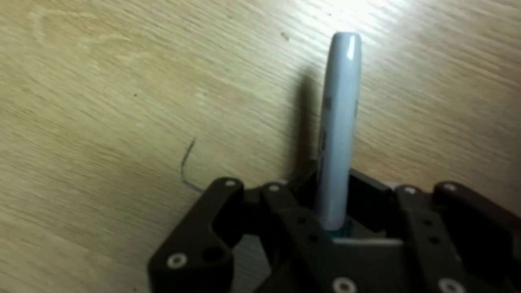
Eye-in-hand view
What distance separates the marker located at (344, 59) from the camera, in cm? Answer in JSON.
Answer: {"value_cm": 12.5}
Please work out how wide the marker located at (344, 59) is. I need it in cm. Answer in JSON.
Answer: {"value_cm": 1.4}
